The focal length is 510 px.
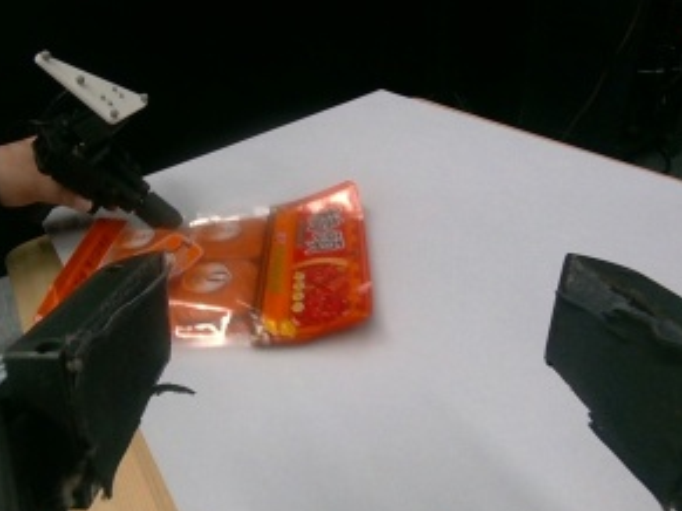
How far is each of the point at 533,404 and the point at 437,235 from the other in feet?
0.599

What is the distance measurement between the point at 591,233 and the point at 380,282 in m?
0.182

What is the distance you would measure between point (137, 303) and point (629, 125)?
6.272 ft

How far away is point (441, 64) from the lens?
63.88 inches

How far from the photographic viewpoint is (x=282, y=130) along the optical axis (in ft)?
2.219

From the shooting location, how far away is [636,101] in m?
1.667

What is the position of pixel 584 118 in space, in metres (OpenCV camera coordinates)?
(0.732, -0.413, 1.581)

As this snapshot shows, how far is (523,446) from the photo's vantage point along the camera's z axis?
0.282 m

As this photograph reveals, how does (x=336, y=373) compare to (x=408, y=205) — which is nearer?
(x=336, y=373)

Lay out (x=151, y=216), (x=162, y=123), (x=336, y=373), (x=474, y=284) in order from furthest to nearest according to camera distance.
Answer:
(x=162, y=123), (x=151, y=216), (x=474, y=284), (x=336, y=373)

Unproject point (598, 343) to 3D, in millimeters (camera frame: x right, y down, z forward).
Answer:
(42, 14, 86)

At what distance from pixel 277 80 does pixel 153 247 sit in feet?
3.373

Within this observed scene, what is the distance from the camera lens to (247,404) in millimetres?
319

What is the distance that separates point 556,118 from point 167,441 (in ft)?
5.206

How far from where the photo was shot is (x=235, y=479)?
0.278m

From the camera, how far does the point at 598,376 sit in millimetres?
86

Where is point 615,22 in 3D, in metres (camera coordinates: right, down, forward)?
(0.720, -0.615, 1.387)

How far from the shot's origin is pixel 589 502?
25.5 cm

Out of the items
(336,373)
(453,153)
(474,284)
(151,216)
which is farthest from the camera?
(453,153)

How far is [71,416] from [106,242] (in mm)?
457

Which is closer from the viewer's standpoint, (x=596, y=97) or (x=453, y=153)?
(x=453, y=153)

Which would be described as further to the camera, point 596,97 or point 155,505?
point 596,97

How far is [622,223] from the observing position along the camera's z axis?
17.26 inches
